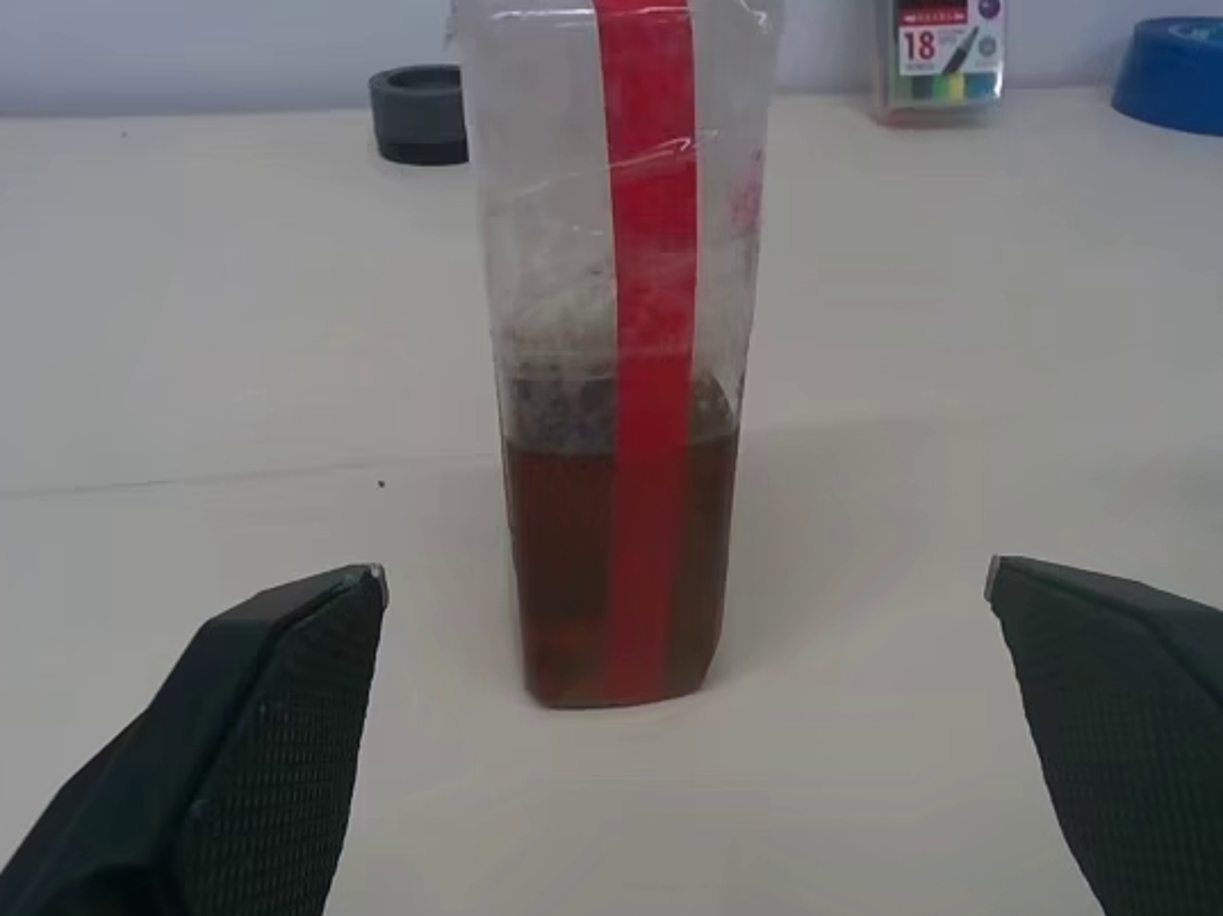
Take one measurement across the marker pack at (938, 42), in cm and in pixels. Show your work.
Physical size ≈ 7.2 cm
Opposite edges: (877, 42), (1005, 42)
Apparent size = 1005 − 877 = 128 px
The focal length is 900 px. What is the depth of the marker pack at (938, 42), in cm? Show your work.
Depth = focal length × physical size ÷ apparent size = 900 × 7.2 ÷ 128 = 50.6 cm
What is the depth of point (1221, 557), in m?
0.225
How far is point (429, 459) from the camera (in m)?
0.252
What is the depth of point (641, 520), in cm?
16.2
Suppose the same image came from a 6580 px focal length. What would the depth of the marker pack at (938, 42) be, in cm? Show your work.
Depth = focal length × physical size ÷ apparent size = 6580 × 7.2 ÷ 128 = 370.1 cm
